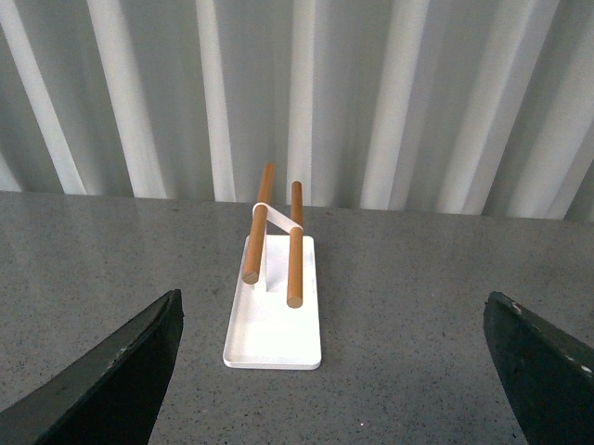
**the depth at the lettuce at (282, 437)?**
Lettuce not visible.

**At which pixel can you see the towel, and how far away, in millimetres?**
Towel not visible.

